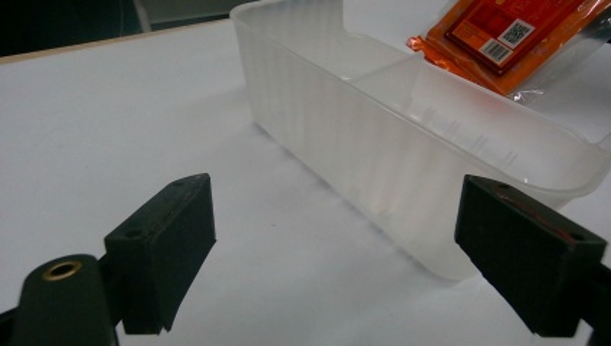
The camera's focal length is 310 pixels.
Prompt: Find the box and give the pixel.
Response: 402,144

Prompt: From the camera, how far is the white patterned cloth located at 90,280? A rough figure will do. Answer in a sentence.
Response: I can't tell, because I don't see any white patterned cloth.

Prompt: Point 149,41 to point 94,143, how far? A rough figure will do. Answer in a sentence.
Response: The distance is about 20 cm.

